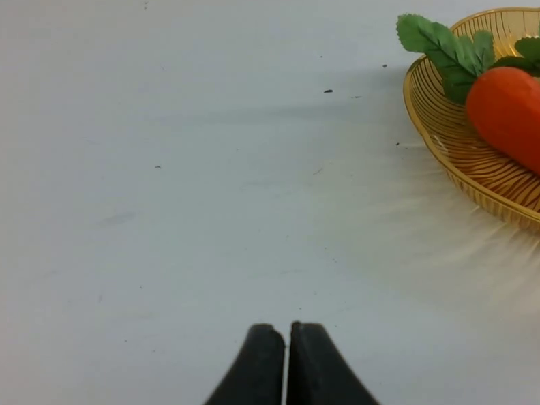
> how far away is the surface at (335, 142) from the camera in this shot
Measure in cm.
Around 37.9 cm.
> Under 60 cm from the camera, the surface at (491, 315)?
Yes
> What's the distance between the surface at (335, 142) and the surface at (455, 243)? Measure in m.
Somewhere around 0.106 m.
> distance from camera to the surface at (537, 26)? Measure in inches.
Roughly 15.8 in from the viewpoint.
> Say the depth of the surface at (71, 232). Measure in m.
I'd say 0.325 m.
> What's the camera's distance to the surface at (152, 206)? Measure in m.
The surface at (152, 206) sits about 0.338 m away.
